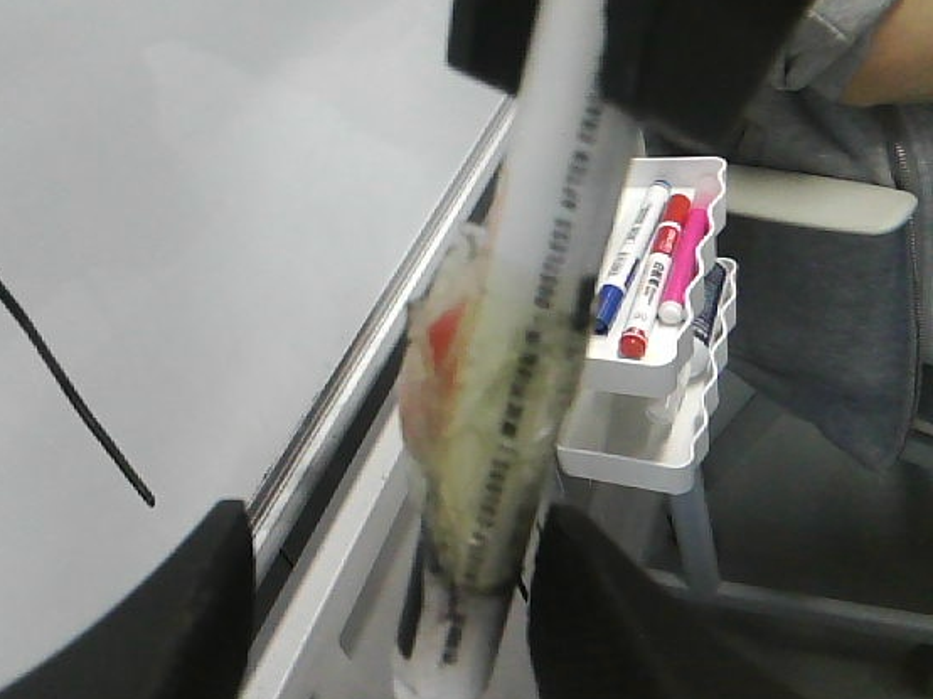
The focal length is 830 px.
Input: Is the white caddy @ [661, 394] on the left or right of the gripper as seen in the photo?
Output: Hmm, right.
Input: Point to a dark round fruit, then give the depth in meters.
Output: I can't spot any dark round fruit.
